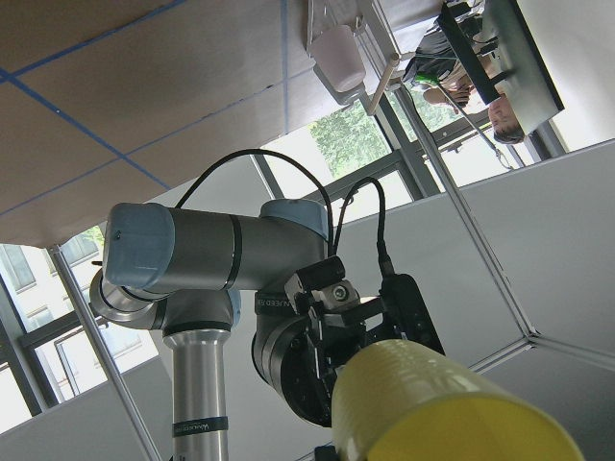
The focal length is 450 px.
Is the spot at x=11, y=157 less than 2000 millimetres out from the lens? yes
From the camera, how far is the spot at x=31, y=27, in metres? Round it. 0.52 metres
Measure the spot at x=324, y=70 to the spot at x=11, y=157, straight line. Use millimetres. 554 millimetres
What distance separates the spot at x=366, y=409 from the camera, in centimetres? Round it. 18 centimetres
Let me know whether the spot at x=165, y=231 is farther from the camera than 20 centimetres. yes
